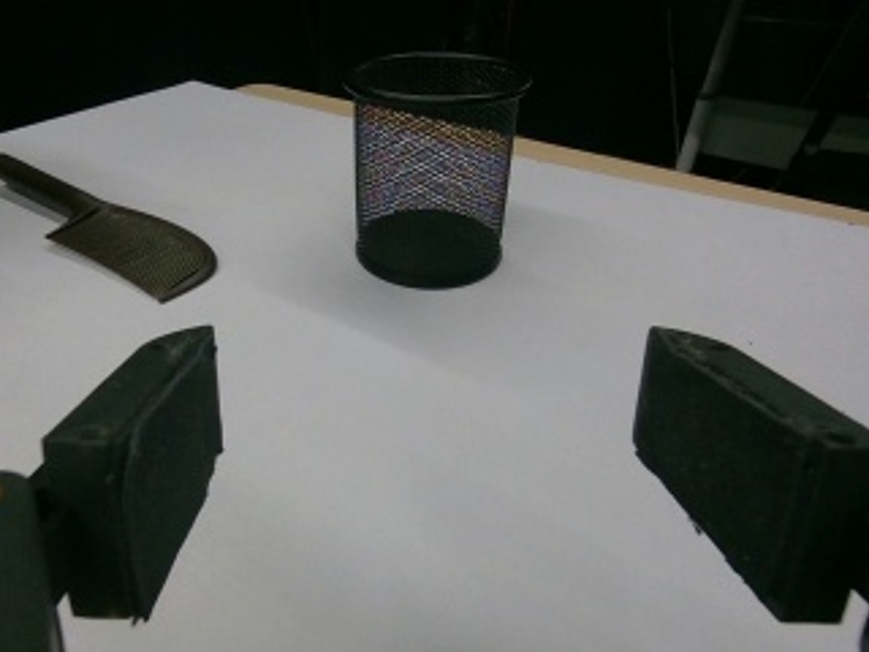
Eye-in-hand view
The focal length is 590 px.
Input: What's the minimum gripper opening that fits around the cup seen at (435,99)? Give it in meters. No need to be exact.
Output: 0.07 m
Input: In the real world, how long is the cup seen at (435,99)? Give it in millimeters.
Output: 125 mm
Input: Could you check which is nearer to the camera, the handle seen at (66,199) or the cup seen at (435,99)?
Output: the cup
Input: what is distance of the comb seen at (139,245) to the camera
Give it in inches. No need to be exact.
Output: 13 in
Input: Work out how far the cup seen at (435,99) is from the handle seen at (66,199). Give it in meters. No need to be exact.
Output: 0.25 m
